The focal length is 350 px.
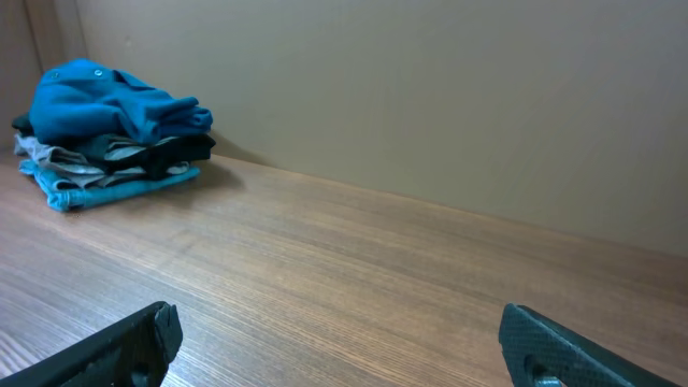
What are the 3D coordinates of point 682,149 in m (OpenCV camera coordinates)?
(0.445, -0.055, 0.451)

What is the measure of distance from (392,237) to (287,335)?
0.230m

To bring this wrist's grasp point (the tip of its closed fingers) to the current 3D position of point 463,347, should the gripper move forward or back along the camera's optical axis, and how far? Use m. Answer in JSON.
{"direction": "forward", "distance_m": 0.235}

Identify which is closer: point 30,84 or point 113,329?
point 113,329

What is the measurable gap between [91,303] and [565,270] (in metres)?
0.559

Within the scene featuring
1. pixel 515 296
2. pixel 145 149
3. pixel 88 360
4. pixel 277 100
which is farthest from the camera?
pixel 277 100

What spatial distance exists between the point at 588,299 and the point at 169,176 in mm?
656

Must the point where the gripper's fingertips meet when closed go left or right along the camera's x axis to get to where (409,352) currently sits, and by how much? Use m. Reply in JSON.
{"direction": "right", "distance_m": 0.064}

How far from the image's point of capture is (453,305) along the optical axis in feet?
1.253

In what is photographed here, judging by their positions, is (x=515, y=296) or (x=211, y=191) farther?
(x=211, y=191)

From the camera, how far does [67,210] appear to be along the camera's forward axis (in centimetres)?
52.7

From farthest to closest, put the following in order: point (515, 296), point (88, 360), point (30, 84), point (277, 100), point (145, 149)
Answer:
1. point (30, 84)
2. point (277, 100)
3. point (145, 149)
4. point (515, 296)
5. point (88, 360)

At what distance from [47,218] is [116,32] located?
508mm

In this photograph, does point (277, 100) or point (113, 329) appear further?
point (277, 100)

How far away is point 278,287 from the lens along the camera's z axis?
397 mm

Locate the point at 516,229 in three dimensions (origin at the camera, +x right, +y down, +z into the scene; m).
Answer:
(0.277, 0.059, 0.547)

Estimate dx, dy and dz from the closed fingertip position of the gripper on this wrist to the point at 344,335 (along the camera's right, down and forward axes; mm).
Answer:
(4, 104, 242)

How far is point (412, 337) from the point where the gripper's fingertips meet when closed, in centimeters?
27.6

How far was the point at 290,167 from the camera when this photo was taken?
73.1cm

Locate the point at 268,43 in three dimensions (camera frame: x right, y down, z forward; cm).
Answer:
(-13.5, -27.6, 64.5)

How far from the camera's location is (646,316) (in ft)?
1.244

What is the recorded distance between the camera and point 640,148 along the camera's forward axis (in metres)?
0.469

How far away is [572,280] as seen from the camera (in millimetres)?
434

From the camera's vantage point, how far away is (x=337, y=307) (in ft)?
1.220

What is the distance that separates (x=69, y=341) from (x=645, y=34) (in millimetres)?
710

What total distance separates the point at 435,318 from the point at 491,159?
11.91 inches

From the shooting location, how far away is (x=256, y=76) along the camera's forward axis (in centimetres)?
68.4
